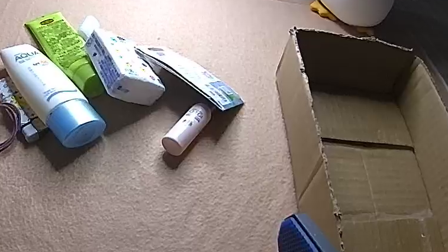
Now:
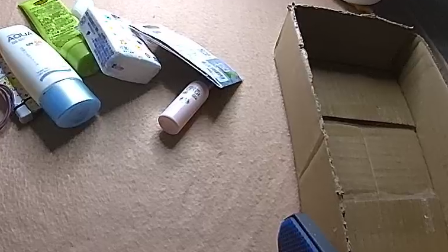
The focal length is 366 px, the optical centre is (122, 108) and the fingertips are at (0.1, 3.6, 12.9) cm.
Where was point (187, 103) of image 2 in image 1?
[190, 125]
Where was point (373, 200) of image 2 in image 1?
[371, 221]
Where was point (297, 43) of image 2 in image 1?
[298, 67]
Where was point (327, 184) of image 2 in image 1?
[326, 205]
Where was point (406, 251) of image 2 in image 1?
out of view
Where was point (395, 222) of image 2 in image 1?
[392, 242]
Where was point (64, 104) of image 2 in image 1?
[70, 124]
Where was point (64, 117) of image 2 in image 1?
[70, 137]
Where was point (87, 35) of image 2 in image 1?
[93, 56]
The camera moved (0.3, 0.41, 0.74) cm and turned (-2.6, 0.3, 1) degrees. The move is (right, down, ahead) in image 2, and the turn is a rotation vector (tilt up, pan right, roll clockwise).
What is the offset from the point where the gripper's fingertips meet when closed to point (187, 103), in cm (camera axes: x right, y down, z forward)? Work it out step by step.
Match in image 1: (190, 125)
Lens distortion: small
With the camera's turn undone = (190, 125) rotated by (2.6, -0.3, -1) degrees = (188, 107)
Parallax in y = 107 - 103 = 4 px, too small to triangulate
Estimated depth ~ 29.6 cm
Right of the camera = (x - centre x) * depth / focal length = (187 - 122) * 29.6 / 366 = 5.3 cm
Down from the camera = (y - centre y) * depth / focal length = (103 - 108) * 29.6 / 366 = -0.4 cm
Offset = (right, down, depth) - fingertips = (5.3, -0.4, 29.6) - (0.1, 3.6, 12.9) = (5.2, -4.0, 16.7) cm
Between the fingers? no
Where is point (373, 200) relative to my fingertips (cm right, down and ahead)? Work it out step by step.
Match in image 1: (371, 221)
Lens distortion: too large to triangulate
Estimated depth ~ 24.6 cm
Right of the camera ~ 20.9 cm
Down from the camera ~ 7.7 cm
Offset = (right, down, depth) - fingertips = (20.9, 7.7, 24.6) - (0.1, 3.6, 12.9) = (20.8, 4.1, 11.7) cm
Between the fingers? no
